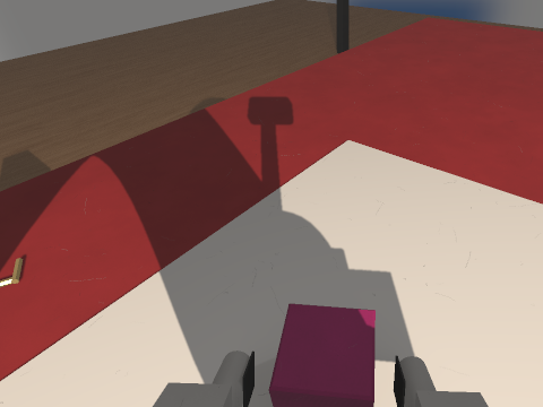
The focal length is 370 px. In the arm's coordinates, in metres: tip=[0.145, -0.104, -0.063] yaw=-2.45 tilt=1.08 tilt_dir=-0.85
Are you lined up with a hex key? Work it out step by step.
Hex key: at (0, 283)
Spot straight below the gripper: (326, 399)
Offset right in the picture ≈ -0.221 m
Offset up in the picture ≈ 0.073 m
Picture right, in the arm's axes = (cos(yaw), sin(yaw)) = (cos(-2.45), sin(-2.45)) = (-0.770, -0.638)
Picture up, in the arm's axes = (-sin(yaw), cos(yaw)) = (0.638, -0.770)
Move = offset right · picture right + offset up · picture up = -0.221 · (-0.770, -0.638) + 0.073 · (0.638, -0.770) = (0.217, 0.085) m
Goal = tip + move = (0.145, -0.104) + (0.217, 0.085) = (0.362, -0.019) m
Length of the move = √(0.217² + 0.085²) = 0.233 m
Lined up (within 0.02 m)? 0.233 ≥ 0.02, so no
